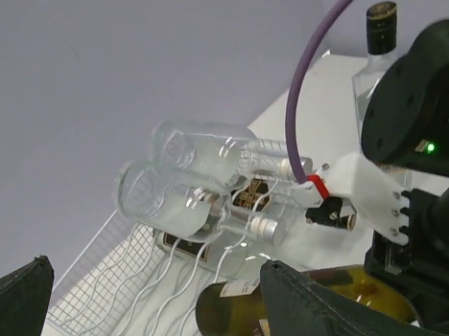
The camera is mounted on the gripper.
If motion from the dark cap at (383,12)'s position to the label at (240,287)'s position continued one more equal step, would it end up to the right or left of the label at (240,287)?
left

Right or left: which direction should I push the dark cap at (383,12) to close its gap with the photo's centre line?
left

